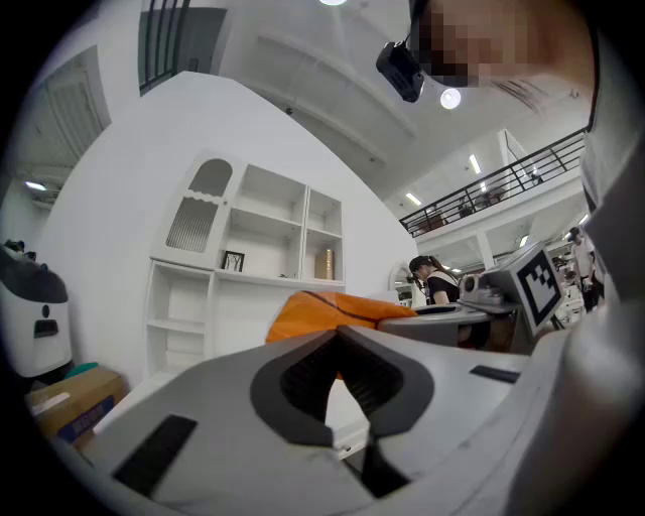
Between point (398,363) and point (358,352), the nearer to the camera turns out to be point (398,363).
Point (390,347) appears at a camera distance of 6.9 centimetres.
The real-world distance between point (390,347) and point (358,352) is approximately 2.2 centimetres.
